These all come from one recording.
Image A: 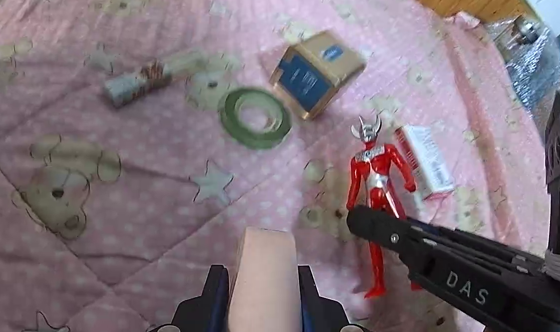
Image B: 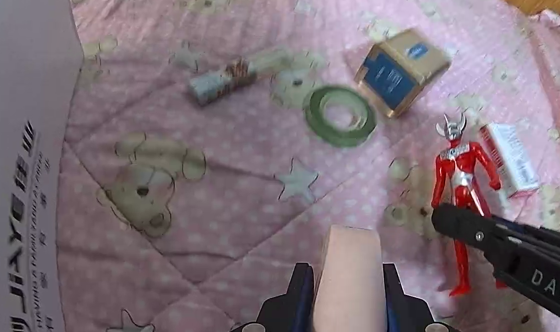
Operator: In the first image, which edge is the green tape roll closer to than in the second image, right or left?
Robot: left
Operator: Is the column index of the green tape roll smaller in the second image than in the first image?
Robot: no
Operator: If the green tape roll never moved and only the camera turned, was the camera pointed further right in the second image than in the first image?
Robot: no
